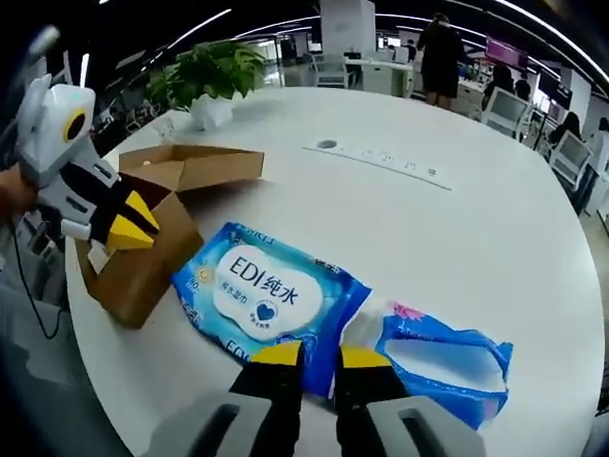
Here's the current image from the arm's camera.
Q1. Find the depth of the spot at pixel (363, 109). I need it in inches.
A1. 23.7in

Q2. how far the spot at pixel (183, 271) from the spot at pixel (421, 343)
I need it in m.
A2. 0.217m

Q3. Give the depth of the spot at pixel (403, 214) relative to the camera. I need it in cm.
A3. 27.2cm

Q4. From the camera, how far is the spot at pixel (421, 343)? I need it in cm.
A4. 11.4cm

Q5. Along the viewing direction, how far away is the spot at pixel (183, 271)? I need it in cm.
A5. 19.4cm

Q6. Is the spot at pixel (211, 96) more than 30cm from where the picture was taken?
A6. Yes

